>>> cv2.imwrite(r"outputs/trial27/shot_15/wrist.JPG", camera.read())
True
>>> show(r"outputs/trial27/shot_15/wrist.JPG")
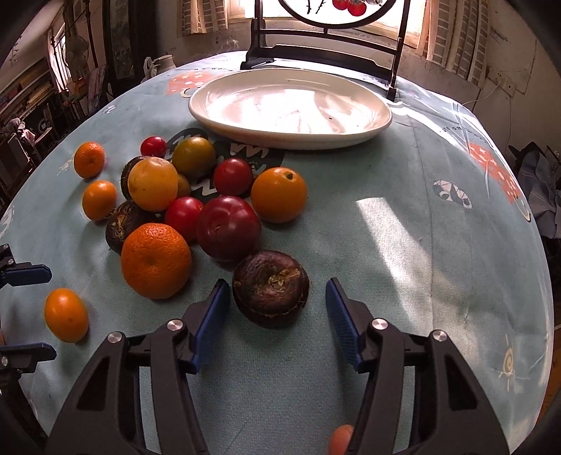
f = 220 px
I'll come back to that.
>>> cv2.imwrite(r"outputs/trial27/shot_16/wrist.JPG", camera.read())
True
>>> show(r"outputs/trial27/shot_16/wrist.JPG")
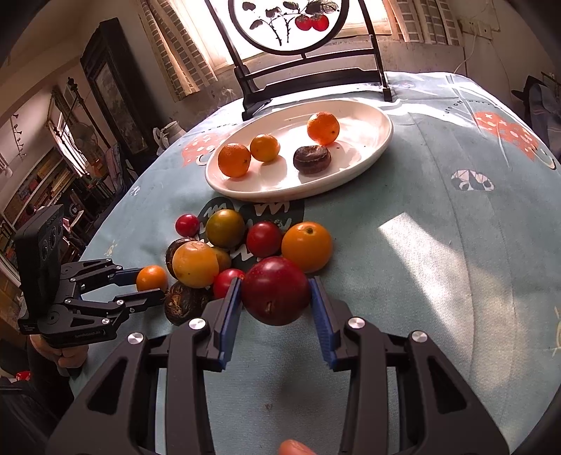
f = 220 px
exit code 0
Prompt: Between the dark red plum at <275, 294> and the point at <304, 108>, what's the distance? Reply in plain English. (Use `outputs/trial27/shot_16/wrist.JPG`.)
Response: Straight-line distance, the dark red plum at <275, 294> to the point at <304, 108>: 34.3 centimeters.

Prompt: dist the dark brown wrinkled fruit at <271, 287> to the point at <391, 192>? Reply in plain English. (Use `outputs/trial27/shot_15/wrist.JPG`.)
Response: As the crow flies, the dark brown wrinkled fruit at <271, 287> to the point at <391, 192> is 13.1 centimeters.

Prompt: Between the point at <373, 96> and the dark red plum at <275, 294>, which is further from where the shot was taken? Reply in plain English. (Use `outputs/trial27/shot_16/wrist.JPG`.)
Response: Measured from the camera, the farther of the dark red plum at <275, 294> and the point at <373, 96> is the point at <373, 96>.

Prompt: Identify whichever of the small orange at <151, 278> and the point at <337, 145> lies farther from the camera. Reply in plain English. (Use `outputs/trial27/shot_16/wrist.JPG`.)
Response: Of the small orange at <151, 278> and the point at <337, 145>, the one with the larger depth is the point at <337, 145>.

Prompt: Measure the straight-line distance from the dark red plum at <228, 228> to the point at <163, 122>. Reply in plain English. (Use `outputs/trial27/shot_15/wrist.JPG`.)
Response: The distance separating the dark red plum at <228, 228> and the point at <163, 122> is roughly 23.9 centimeters.

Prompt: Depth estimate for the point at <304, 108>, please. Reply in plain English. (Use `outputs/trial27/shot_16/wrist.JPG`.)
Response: From the lens, the point at <304, 108> is about 33.9 centimeters away.

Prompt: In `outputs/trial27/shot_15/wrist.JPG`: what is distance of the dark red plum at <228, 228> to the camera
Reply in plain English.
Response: From where the picture was taken, the dark red plum at <228, 228> is about 11.1 centimeters away.

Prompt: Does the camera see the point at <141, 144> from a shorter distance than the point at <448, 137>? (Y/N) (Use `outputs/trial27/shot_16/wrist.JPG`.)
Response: N

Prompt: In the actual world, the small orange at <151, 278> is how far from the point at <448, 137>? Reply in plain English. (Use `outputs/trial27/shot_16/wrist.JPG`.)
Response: As the crow flies, the small orange at <151, 278> to the point at <448, 137> is 37.9 centimeters.

